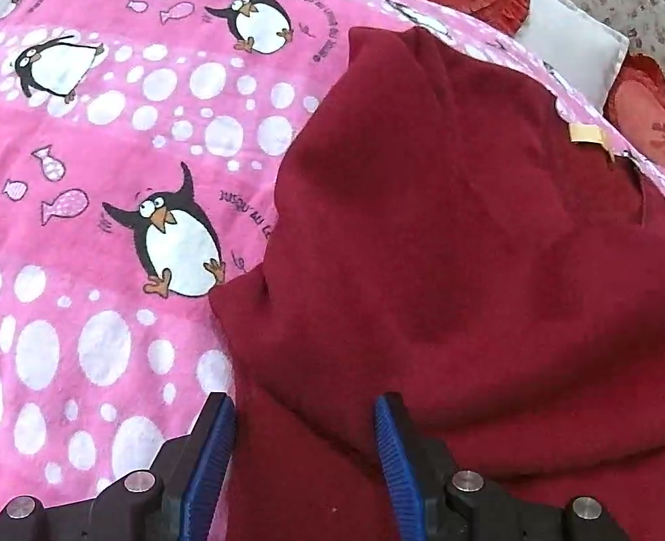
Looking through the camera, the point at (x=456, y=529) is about 6.3 centimetres away.
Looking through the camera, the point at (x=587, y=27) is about 59.2 centimetres away.
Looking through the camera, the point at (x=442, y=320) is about 13.6 centimetres away.
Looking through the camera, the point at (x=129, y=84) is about 16.8 centimetres away.
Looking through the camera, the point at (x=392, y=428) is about 9.6 centimetres away.
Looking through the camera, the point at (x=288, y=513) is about 10.2 centimetres away.
